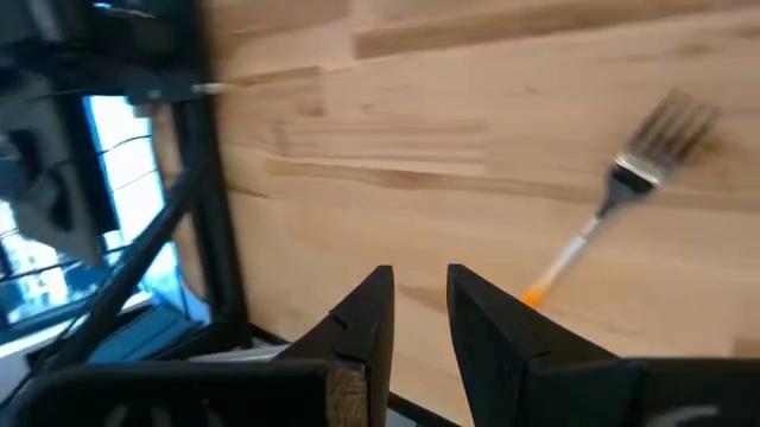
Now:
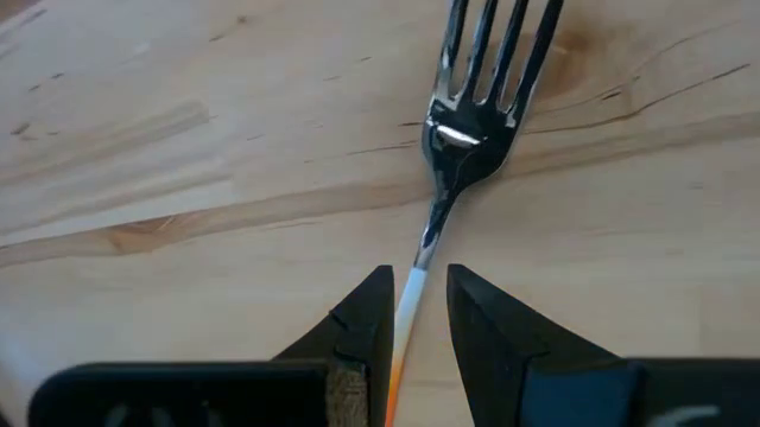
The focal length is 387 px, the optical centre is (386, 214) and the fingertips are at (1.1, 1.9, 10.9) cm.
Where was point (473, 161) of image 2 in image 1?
[631, 190]
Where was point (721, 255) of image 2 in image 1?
out of view
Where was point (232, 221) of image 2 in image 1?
[470, 185]
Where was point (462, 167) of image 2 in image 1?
[622, 192]
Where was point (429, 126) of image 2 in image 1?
[611, 166]
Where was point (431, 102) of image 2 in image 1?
[618, 155]
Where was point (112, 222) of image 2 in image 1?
[394, 168]
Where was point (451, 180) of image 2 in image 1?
[613, 197]
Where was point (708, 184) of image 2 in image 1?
out of view
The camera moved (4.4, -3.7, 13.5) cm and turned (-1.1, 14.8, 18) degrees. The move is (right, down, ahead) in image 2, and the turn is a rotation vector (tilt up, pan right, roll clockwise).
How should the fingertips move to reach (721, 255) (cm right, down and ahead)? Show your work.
In image 1: out of view, so can't triangulate
Depth ≈ 10.9 cm
Right of the camera = (x - centre x) · depth / focal length = (721 - 386) · 10.9 / 387 = 9.4 cm
Down from the camera = (y - centre y) · depth / focal length = (255 - 214) · 10.9 / 387 = 1.2 cm
From the fingertips = (right, down, depth) - fingertips = (9.4, 1.2, 10.9) - (1.1, 1.9, 10.9) = (8.3, -0.7, 0.0) cm
Would closing now pinch that exact spot? no
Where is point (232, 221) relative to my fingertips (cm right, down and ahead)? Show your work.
In image 1: (470, 185)
Lens distortion: small
Corrected for the turn = (470, 185) rotated by (1.1, -14.8, -18) degrees = (356, 170)
Parallax in x = 356 - 232 = 124 px
Pixels from centre = 356 - 386 = -30 px
Depth = (focal length · move right - pixels from centre · move ahead) / parallax = (387 · 4.4 - (-30) · 13.5) / 124 = (1702.8 - (-405)) / 124 = 2107.8 / 124 = 17.0 cm
Right of the camera = (x - centre x) · depth / focal length = (232 - 386) · 17.0 / 387 = -6.8 cm
Down from the camera = (y - centre y) · depth / focal length = (221 - 214) · 17.0 / 387 = 0.3 cm
From the fingertips = (right, down, depth) - fingertips = (-6.8, 0.3, 17.0) - (1.1, 1.9, 10.9) = (-7.9, -1.6, 6.1) cm
Would closing now pinch that exact spot? no
